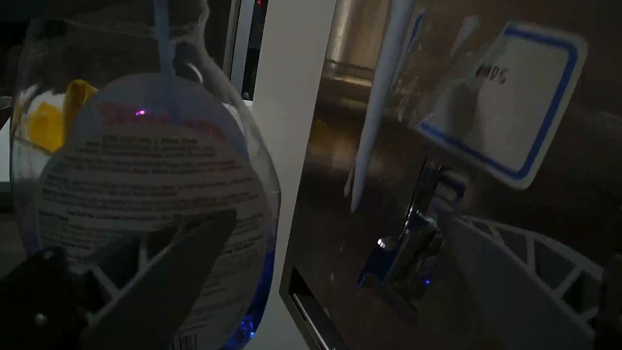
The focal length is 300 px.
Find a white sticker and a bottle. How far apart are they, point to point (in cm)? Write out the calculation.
White sticker: at (498, 115), depth ≈ 11.7 cm
Bottle: at (134, 135), depth ≈ 9.1 cm
Gap in the image plane ≈ 12.9 cm
Depth gap = 11.7 - 9.1 = 2.6 cm
Distance = √(gap in the image plane² + depth gap²) = √(12.9² + 2.6²) = 13.2 cm
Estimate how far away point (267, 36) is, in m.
0.471
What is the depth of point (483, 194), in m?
0.122
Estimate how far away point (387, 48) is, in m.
0.172
